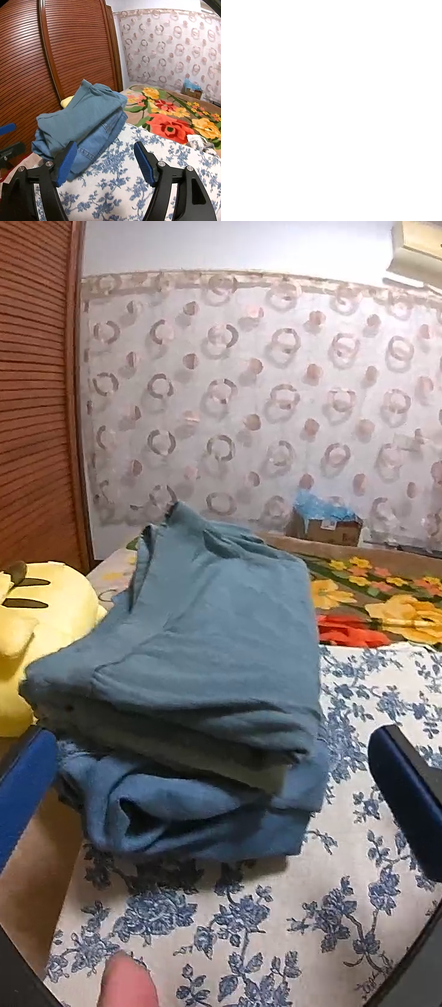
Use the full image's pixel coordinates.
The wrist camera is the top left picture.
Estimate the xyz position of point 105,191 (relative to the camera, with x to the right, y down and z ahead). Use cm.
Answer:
(-0.8, 13.7, 14.5)

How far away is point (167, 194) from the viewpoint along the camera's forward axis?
4.3 cm

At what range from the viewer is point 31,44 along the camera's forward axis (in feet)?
1.902

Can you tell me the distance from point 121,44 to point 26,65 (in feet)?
5.594

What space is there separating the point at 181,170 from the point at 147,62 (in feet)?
6.311

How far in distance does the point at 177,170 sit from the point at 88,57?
45.61 inches

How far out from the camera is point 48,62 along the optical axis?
2.386ft

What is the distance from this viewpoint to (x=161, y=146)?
209mm

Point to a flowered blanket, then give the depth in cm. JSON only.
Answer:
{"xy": [174, 119], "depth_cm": 66.7}

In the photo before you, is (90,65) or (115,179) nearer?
(115,179)

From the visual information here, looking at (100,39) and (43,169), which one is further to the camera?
(100,39)

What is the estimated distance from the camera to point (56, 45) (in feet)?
2.272

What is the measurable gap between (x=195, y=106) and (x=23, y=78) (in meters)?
1.489

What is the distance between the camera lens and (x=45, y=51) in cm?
66.9

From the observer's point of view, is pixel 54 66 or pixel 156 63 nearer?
pixel 54 66

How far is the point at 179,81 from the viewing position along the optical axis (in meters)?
1.456

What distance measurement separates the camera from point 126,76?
2.108 meters

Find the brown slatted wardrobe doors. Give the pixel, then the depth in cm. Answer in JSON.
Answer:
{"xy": [38, 67], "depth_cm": 69.6}

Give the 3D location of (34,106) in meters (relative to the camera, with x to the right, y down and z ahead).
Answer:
(-0.644, -0.045, 0.740)
